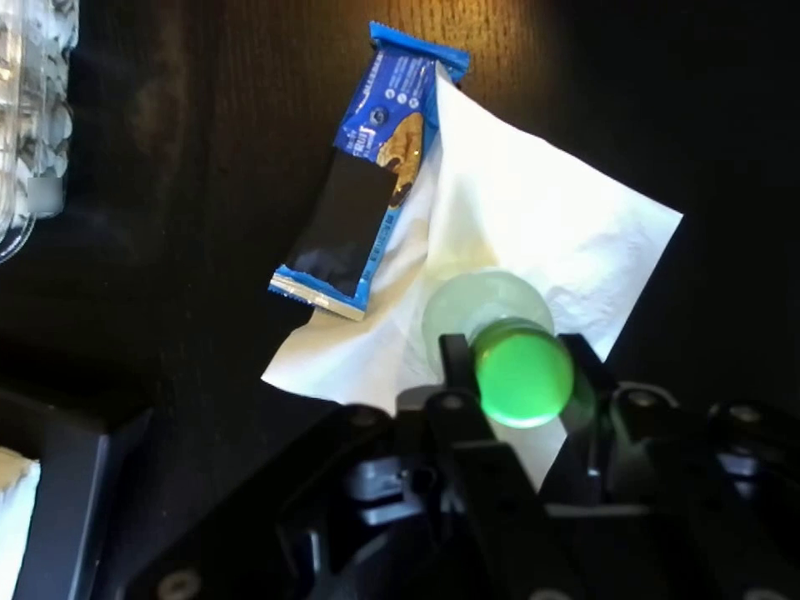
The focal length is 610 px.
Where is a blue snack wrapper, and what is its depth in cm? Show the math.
Location: (376, 166)
Edge pixels: (319, 308), (423, 41)
Span in the image = sqrt((423 - 319)^2 + (308 - 41)^2) = 287 px
True span: about 13.5 cm
Depth = focal length * true span / span in the image = 610 * 13.5 / 287 = 28.7 cm
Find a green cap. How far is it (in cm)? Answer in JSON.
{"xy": [525, 379], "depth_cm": 14.6}
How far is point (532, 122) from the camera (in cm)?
30.6
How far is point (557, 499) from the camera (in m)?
0.327
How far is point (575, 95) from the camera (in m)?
0.304
